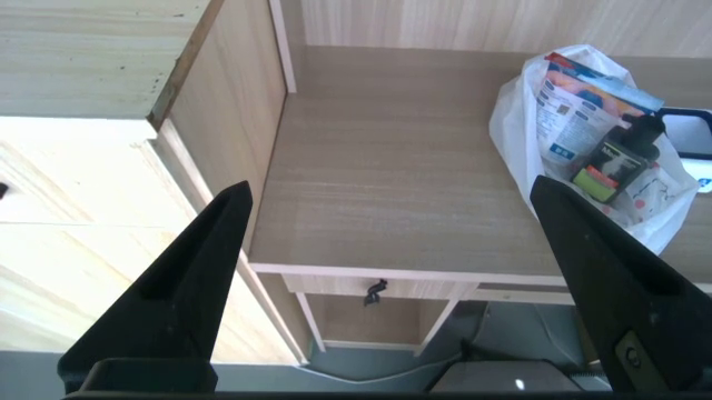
**how far away is the bottle located at 617,156 from the camera in this shot**
46.0 cm

**In this picture, how far from the camera is the bag located at 523,122?**
48.5 cm

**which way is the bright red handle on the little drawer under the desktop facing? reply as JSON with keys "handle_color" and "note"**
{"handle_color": "black", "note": "The handle on that drawer is black or very dark, not bright red; it sticks out from the drawer front toward the camera side."}

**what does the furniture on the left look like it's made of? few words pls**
Light wood or wood-look board

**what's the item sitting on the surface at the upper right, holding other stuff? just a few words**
A white plastic bag

**the depth at the spot at pixel 406,277?**
47.2 cm

**Could you check which is nearer to the camera, the spot at pixel 307,139 or the spot at pixel 120,216?**
The spot at pixel 120,216

